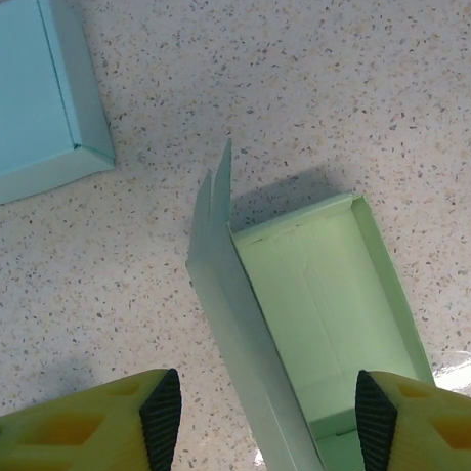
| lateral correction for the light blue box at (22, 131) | left |
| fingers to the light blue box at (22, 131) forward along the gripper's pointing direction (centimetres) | 17.8 |
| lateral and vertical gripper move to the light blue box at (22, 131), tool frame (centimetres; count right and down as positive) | -15.2, -2.4 |
